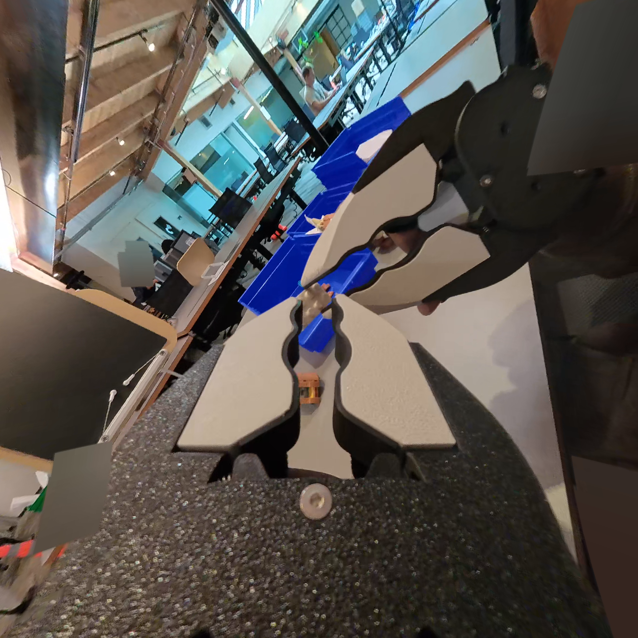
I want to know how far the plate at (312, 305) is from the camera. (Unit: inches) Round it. 6 inches.
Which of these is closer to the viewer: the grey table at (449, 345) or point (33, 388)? The grey table at (449, 345).
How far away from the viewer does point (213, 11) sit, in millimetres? 4357 millimetres.
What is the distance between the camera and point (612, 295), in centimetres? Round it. 23 centimetres.
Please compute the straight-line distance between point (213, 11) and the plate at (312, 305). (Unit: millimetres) 6748 millimetres.
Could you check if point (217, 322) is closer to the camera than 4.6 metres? Yes.
